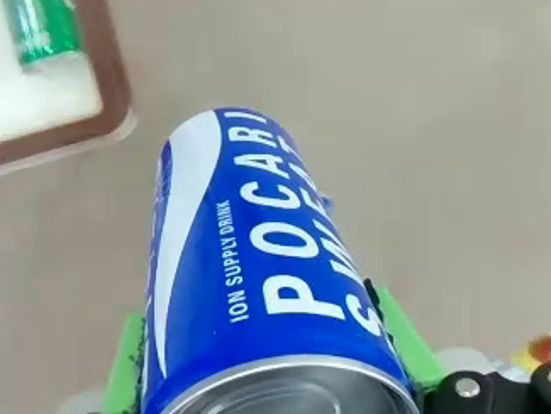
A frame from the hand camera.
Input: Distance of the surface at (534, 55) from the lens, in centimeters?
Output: 55.9 centimeters.
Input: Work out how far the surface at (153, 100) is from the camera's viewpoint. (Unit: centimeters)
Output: 47.0 centimeters.
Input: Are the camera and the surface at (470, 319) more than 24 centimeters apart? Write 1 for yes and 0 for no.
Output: 1
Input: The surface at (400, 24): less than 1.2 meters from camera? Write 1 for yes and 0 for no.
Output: 1
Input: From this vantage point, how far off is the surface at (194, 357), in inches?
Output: 4.0 inches.
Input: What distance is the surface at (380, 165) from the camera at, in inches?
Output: 20.8 inches.
